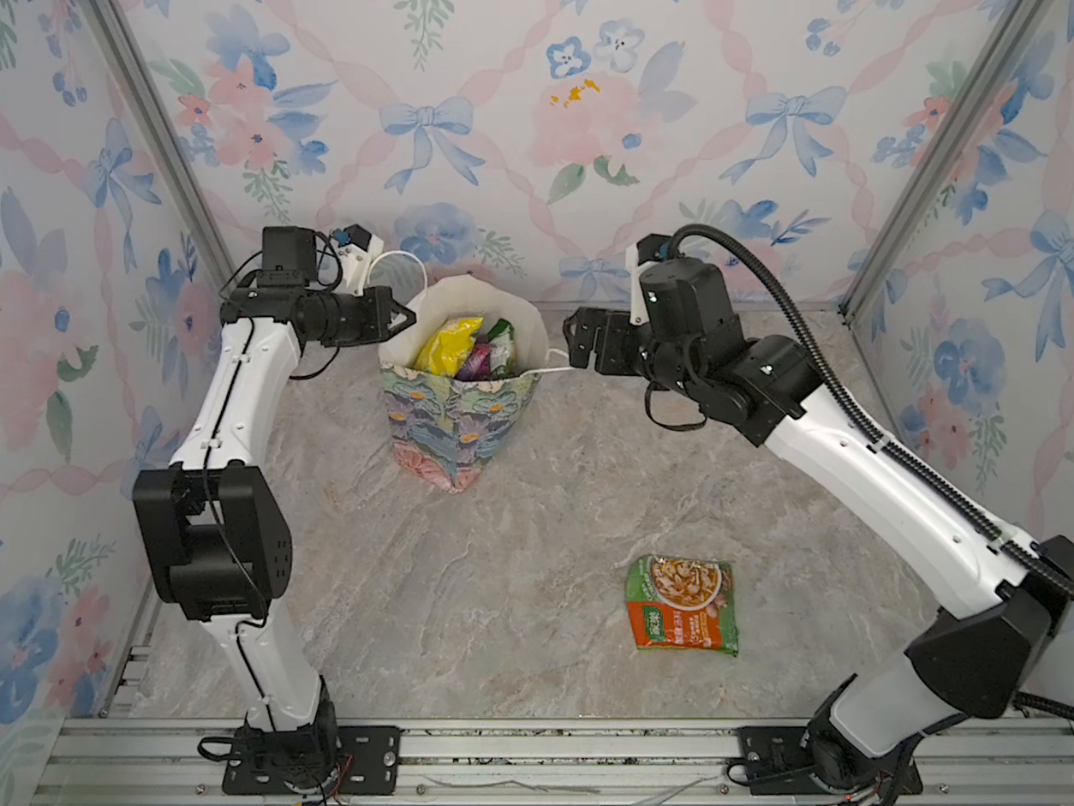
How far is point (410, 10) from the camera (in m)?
0.87
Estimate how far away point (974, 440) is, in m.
0.95
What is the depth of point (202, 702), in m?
0.80
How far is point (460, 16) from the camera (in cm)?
87.4
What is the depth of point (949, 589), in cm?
44.7
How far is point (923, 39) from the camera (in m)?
0.88
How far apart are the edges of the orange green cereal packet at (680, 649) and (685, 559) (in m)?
0.12
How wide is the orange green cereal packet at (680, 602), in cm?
14.7
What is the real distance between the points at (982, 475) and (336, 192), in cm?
109.2
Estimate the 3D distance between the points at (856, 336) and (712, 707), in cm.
79.0
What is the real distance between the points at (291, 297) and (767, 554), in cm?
73.6
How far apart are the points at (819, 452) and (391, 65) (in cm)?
78.0
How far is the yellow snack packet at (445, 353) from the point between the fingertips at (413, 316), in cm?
6.9
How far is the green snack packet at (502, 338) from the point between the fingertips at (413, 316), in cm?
14.1
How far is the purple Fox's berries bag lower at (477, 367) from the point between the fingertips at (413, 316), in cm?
11.3
